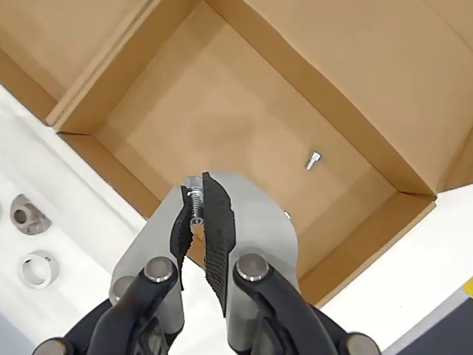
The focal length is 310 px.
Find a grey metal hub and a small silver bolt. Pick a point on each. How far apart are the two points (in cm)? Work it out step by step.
Grey metal hub: at (27, 214), depth ~ 37.6 cm
Small silver bolt: at (312, 160), depth ~ 33.5 cm
Offset across the image ~ 34.2 cm
Depth offset = 37.6 - 33.5 = 4.1 cm
Distance = sqrt(offset across the image**2 + depth offset**2) = sqrt(34.2**2 + 4.1**2) = 34.4 cm
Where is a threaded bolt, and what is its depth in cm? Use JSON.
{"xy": [194, 201], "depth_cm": 12.6}
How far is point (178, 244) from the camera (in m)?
0.11
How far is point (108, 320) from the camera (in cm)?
7.3
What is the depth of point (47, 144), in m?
0.38
